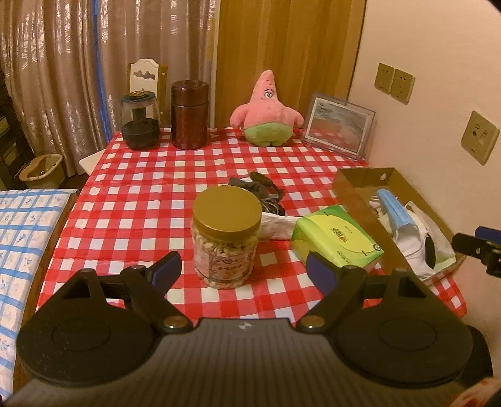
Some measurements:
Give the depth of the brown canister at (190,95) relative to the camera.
22.8 in.
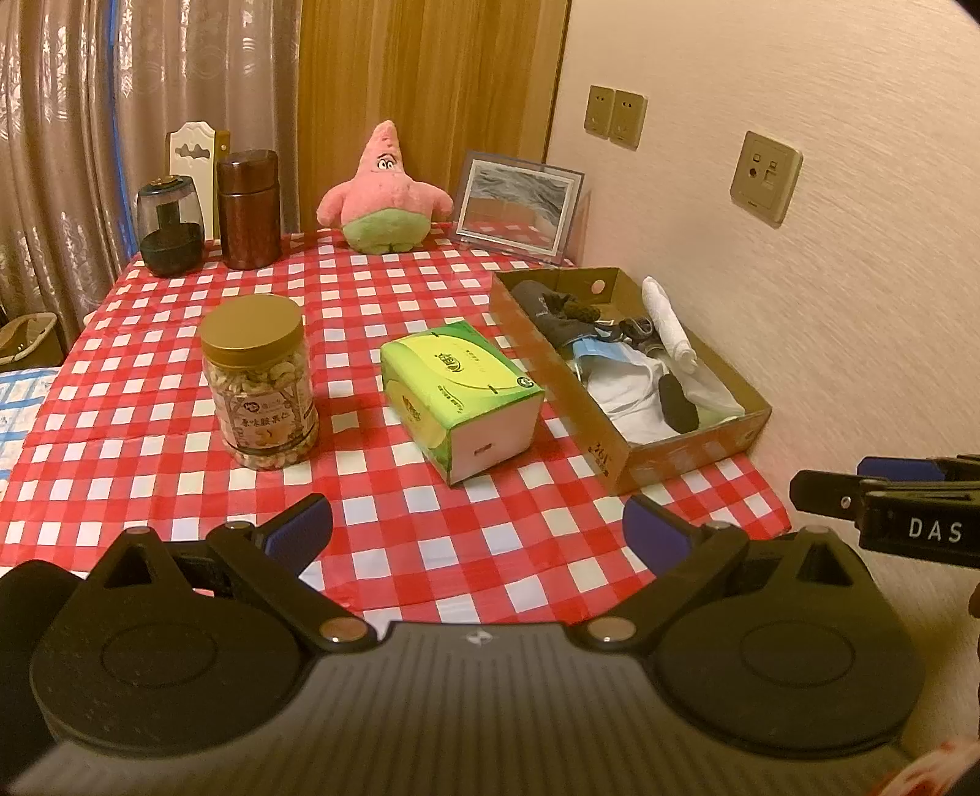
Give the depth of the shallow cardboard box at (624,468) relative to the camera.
15.0 in.
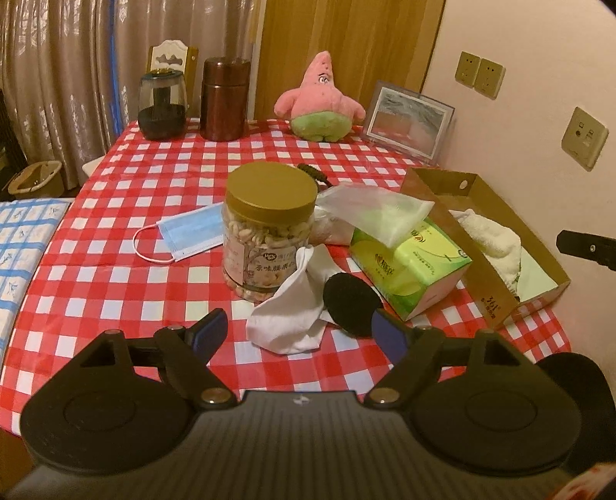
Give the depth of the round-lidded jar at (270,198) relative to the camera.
10.4 in.
